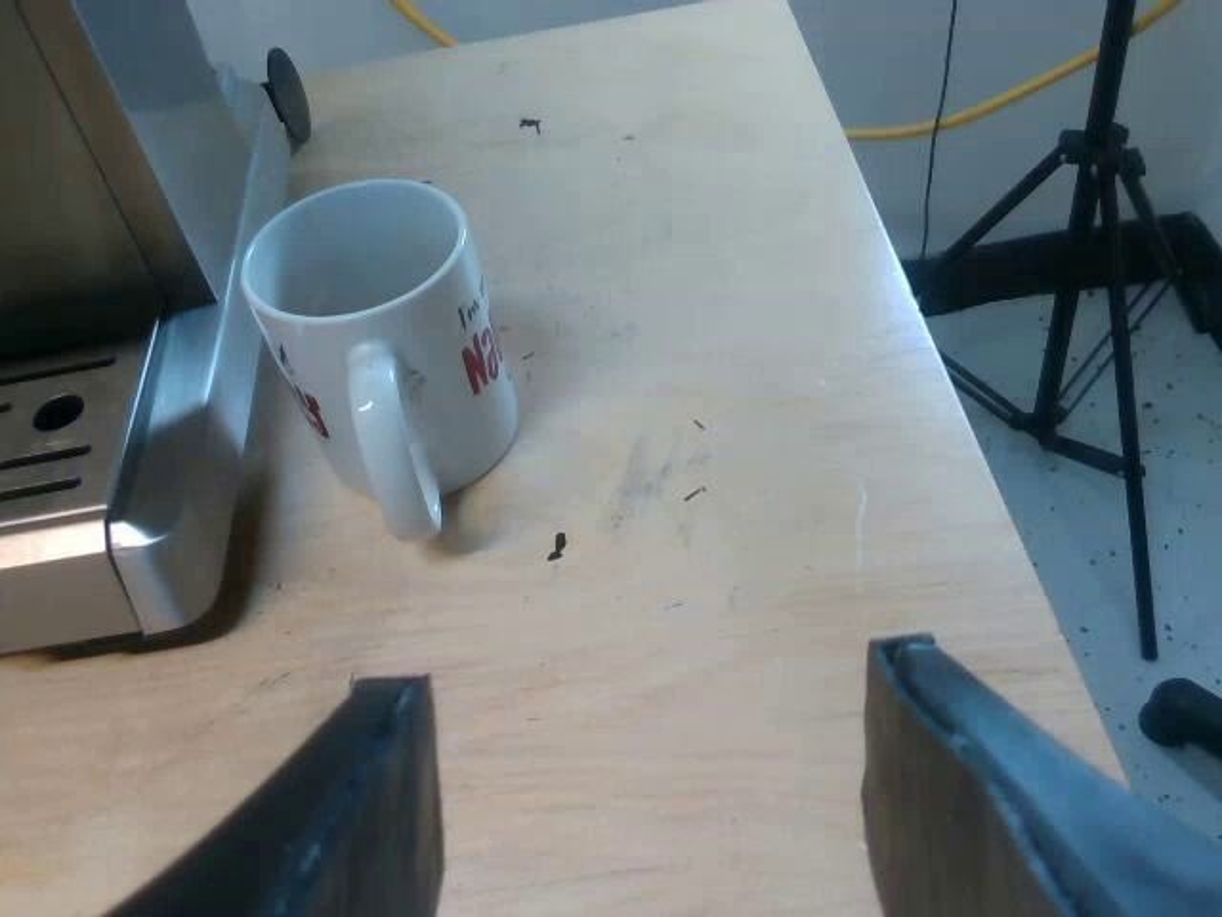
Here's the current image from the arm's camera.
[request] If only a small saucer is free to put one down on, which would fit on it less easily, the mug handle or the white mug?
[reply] The white mug
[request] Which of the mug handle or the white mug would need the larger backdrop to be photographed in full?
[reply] The white mug
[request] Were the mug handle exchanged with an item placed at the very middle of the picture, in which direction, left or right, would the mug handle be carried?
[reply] Right
